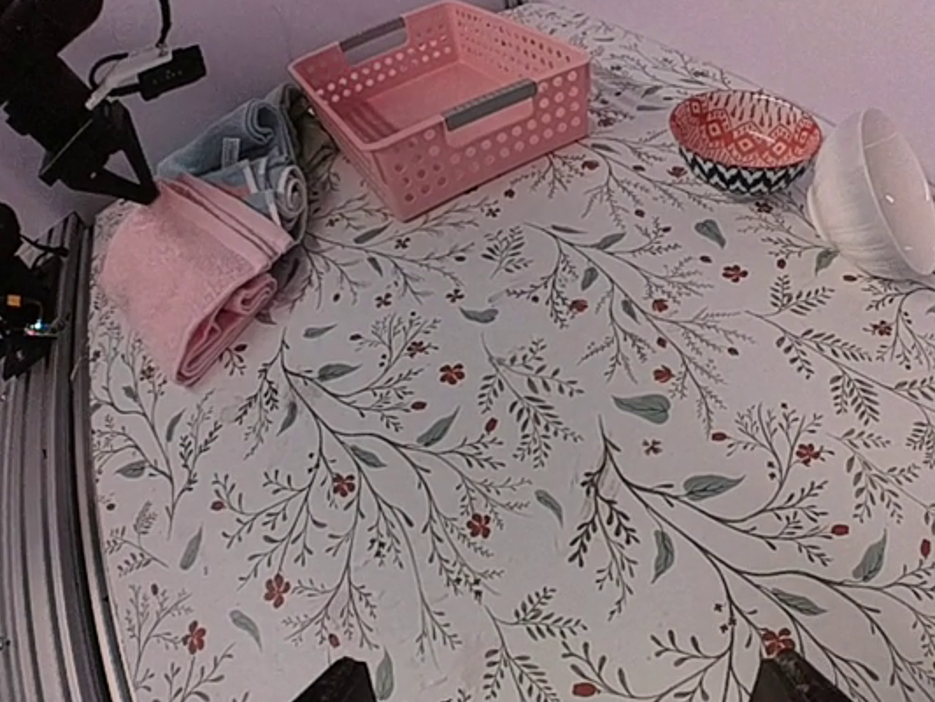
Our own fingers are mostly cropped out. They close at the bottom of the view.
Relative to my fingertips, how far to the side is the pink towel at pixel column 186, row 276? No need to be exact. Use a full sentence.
With respect to the gripper tips, the lateral displacement of the pink towel at pixel column 186, row 276 is 28 cm left.
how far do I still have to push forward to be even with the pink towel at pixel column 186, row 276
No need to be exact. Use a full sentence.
In the gripper's forward direction, the gap from the tips to the pink towel at pixel column 186, row 276 measures 32 cm.
